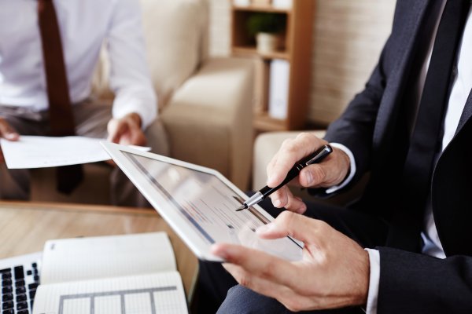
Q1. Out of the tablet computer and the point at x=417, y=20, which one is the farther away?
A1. the point at x=417, y=20

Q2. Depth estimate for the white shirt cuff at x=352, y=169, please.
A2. 95.4cm

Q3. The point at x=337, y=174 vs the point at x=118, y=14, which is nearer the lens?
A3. the point at x=337, y=174

